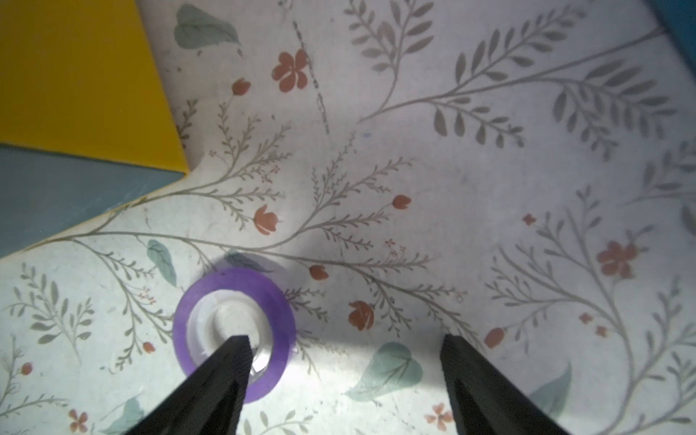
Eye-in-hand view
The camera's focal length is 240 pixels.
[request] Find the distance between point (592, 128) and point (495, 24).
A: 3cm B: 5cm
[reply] B
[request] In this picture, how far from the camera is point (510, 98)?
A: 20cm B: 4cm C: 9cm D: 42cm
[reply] C
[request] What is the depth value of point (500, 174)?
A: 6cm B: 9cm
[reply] B
